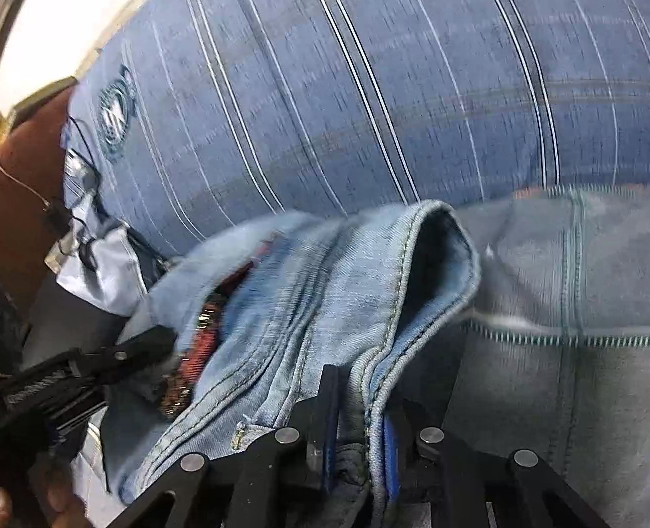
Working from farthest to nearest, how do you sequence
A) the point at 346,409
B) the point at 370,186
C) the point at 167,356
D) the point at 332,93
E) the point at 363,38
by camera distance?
the point at 370,186
the point at 332,93
the point at 363,38
the point at 167,356
the point at 346,409

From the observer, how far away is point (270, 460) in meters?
0.068

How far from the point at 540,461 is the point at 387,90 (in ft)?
0.996

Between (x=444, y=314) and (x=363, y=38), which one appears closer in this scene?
(x=444, y=314)

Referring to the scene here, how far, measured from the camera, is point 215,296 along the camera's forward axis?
0.554 feet

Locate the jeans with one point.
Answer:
(329, 293)

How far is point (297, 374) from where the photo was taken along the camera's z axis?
0.405 ft

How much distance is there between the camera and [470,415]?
14.1cm

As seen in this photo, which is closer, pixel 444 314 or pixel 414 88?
pixel 444 314

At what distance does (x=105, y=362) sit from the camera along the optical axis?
0.135 meters

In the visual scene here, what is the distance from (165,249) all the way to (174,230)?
2.44 inches

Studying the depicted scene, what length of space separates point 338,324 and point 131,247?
0.507 meters

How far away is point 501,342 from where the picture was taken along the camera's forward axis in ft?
0.528

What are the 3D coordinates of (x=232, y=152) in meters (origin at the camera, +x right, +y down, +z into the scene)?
(-0.116, -0.139, 0.353)

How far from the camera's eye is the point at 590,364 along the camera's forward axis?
0.122m

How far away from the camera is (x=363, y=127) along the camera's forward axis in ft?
0.949

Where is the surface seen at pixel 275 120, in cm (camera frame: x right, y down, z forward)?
(-5.7, -16.0, 31.6)
